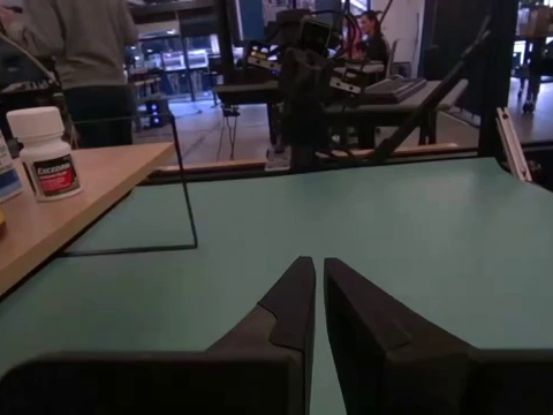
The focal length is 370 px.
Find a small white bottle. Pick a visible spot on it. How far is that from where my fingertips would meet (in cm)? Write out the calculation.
Where the fingertips would meet: at (320, 276), depth ≈ 11.0 cm
Small white bottle: at (37, 127), depth ≈ 28.5 cm
Ahead = object depth − fingertip depth = 28.5 − 11.0 = 17.5 cm
Right of the fingertips ≈ -20.1 cm
Down from the fingertips ≈ -8.4 cm
Distance = √(ahead² + right² + down²) = √(17.5² + (-20.1)² + (-8.4)²) = 27.9 cm
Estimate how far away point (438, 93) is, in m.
0.734
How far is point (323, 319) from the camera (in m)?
0.366
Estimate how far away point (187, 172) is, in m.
0.863
